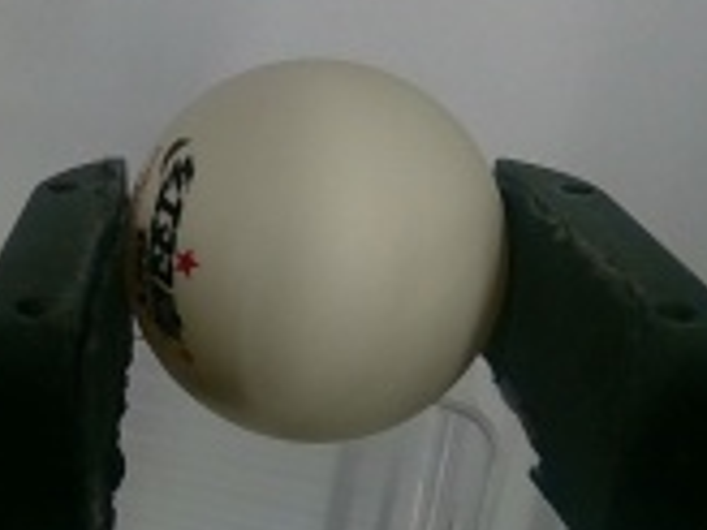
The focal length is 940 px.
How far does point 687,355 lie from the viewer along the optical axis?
6.8 centimetres

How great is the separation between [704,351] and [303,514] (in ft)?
0.82

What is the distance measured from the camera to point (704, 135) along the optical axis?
0.926 ft

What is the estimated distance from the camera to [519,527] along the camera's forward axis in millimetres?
303

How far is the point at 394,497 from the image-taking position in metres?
0.30

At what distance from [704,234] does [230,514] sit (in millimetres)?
168

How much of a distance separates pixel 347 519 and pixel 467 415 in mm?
52

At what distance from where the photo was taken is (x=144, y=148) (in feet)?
0.95

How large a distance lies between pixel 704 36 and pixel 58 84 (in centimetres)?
19.5

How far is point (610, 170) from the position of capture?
0.28m

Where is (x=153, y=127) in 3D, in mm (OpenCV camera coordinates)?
(-64, -43, 287)

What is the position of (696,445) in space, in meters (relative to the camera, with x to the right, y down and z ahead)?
(0.024, 0.012, 0.071)

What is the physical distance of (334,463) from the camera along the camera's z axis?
0.990ft

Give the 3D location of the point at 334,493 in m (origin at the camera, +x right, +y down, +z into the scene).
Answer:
(-0.007, 0.071, 0.304)

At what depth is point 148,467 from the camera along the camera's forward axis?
305 mm

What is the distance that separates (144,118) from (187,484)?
119 mm

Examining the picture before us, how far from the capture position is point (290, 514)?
305 millimetres
